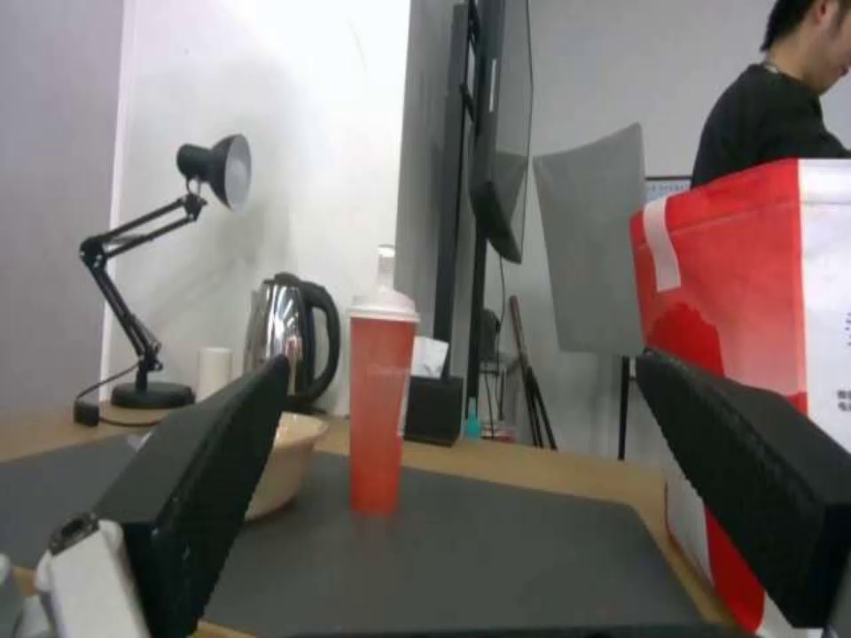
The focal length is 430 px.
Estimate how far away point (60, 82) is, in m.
1.087
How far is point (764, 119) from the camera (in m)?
0.929
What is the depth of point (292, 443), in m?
0.438
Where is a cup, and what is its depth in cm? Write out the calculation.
Location: (380, 408)
Edges: (350, 379), (407, 380)
Size in pixels = √((407 − 350)² + (380 − 379)²) = 57 px
Actual size ≈ 6.6 cm
Distance = focal length × actual size ÷ size in pixels = 430 × 6.6 ÷ 57 = 49.8 cm
